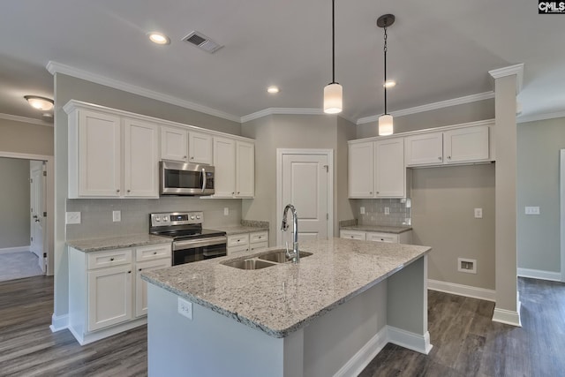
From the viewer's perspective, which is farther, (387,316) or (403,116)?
(403,116)

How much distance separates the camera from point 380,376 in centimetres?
219

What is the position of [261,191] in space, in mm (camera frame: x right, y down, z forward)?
(-326, 42, 4523)

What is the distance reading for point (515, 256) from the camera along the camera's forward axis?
300cm

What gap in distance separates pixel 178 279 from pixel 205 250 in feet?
6.33

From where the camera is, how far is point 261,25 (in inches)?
90.0

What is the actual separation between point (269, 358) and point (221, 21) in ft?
7.51

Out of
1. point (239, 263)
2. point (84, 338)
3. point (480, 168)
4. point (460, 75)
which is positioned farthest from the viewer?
point (480, 168)

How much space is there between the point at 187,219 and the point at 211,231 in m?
0.45

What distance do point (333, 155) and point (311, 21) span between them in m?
2.41

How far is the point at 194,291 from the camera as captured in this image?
4.60 ft

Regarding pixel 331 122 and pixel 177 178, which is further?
pixel 331 122

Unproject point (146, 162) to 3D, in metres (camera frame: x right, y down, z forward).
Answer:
(-1.55, -0.29, 3.29)

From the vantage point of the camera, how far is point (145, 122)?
3.28 meters

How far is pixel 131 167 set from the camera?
317cm

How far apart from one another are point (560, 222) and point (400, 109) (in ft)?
9.96

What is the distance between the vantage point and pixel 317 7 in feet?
6.77

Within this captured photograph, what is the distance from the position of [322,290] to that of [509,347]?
2.38m

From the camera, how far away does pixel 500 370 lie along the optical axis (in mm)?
2270

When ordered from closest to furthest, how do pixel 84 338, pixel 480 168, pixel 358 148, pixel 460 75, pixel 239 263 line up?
pixel 239 263
pixel 84 338
pixel 460 75
pixel 480 168
pixel 358 148

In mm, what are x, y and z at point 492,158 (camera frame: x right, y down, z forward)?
(2536, -363, 3486)

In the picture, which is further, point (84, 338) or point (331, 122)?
point (331, 122)

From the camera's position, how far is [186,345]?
1.51 m
